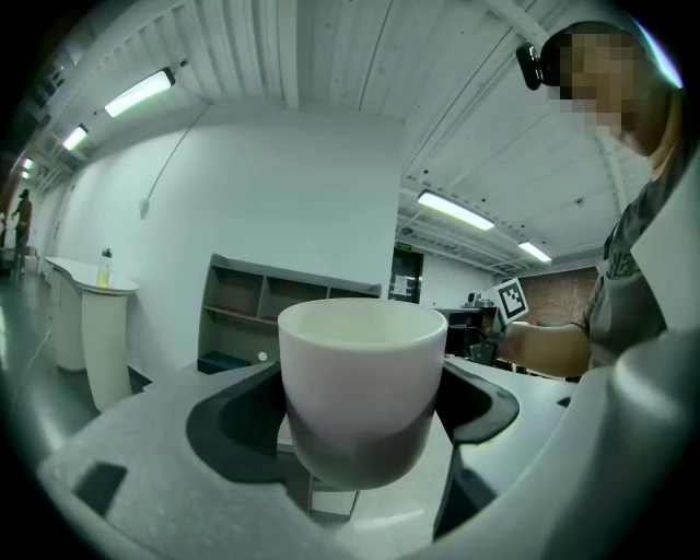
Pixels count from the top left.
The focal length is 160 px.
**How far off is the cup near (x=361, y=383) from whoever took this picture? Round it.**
0.06 meters

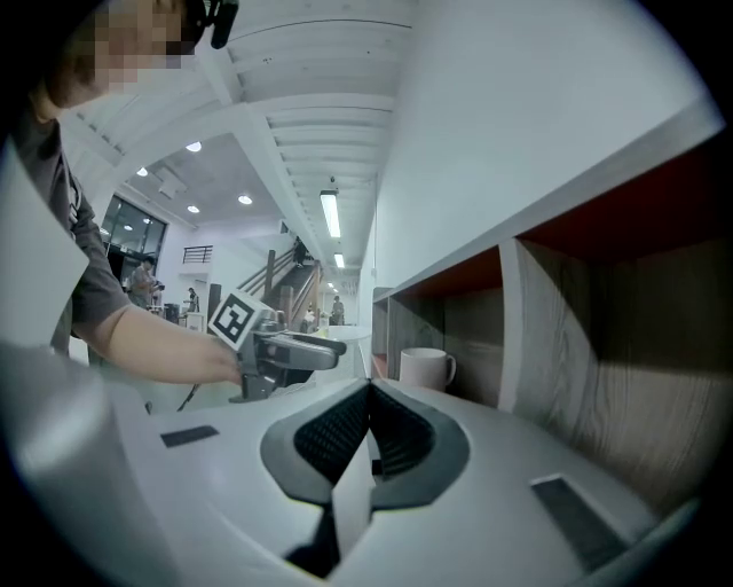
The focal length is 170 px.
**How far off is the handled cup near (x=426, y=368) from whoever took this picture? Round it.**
0.26 meters

